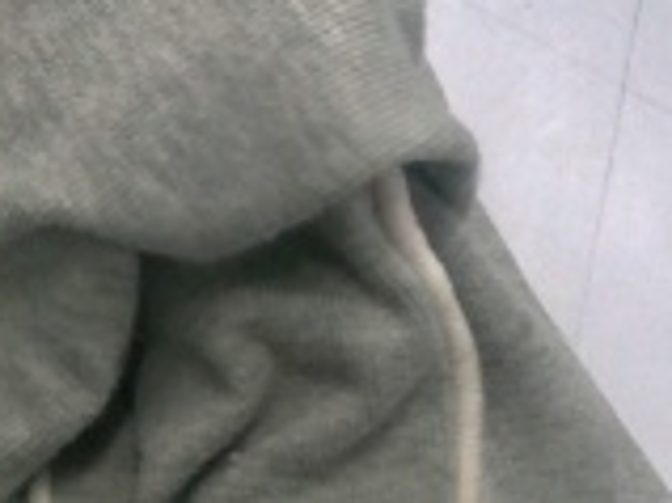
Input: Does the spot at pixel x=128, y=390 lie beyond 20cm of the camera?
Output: No
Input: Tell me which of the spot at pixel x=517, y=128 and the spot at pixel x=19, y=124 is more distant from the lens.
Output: The spot at pixel x=517, y=128
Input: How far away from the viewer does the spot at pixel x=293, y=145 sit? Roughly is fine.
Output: About 8cm
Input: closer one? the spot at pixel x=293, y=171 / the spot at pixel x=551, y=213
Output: The spot at pixel x=293, y=171
